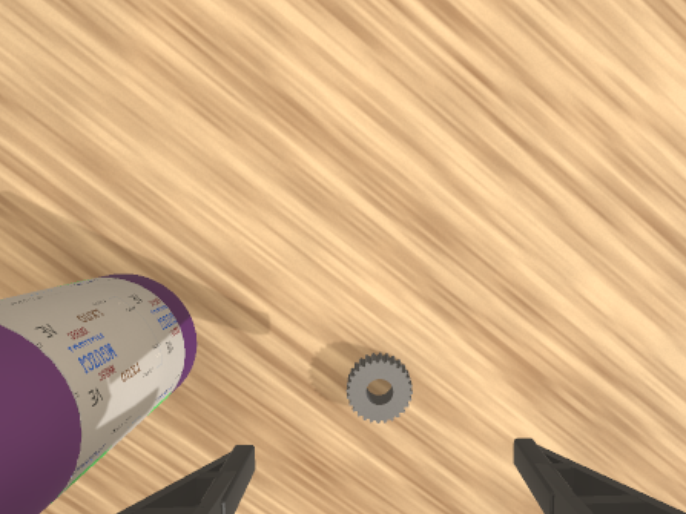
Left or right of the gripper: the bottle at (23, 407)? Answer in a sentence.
With respect to the fingers, the bottle at (23, 407) is located on the left.
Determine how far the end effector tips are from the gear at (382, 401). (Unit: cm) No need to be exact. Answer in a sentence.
Distance from the claw tips to the gear at (382, 401) is estimated at 6 centimetres.
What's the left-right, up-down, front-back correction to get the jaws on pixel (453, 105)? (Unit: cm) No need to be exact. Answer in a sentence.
Expressed in the hand's own frame, the displacement to pixel (453, 105) is 3 centimetres right, 11 centimetres up and 6 centimetres forward.
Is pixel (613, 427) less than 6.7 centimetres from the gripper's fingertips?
No.
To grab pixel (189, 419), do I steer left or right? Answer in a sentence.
Pixel (189, 419) is positioned to the gripper's left.
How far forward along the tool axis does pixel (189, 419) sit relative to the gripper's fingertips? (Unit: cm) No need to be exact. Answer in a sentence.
In the pointing direction, the distance still to close between the jaws and pixel (189, 419) is 6 centimetres.
